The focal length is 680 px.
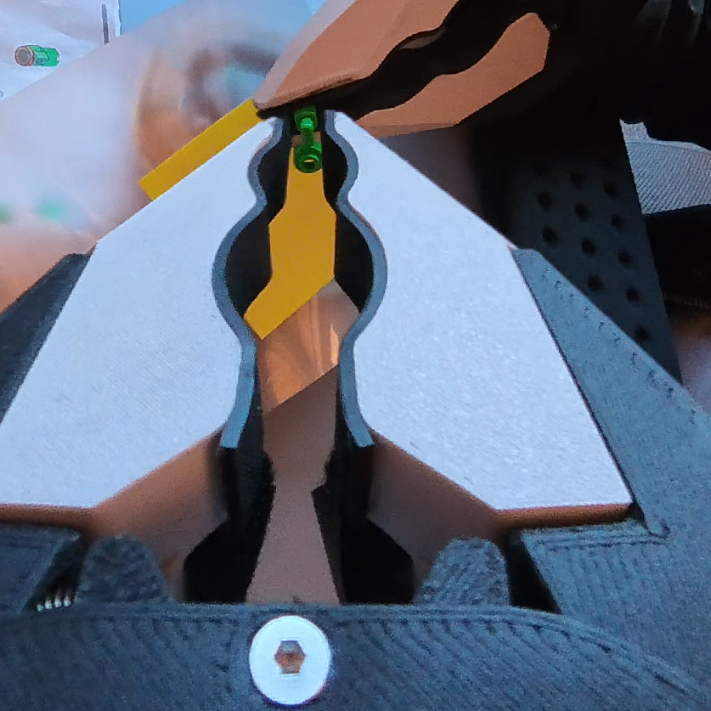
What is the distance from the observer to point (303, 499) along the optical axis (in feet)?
0.944

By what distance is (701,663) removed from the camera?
6.3 cm

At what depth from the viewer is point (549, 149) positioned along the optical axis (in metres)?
0.369

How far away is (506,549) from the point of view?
0.070 metres

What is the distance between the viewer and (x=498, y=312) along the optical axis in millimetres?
88

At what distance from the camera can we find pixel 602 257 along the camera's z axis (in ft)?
1.171

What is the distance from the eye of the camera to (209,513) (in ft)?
0.259

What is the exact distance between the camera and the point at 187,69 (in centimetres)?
26.4

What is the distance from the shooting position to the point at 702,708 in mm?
57
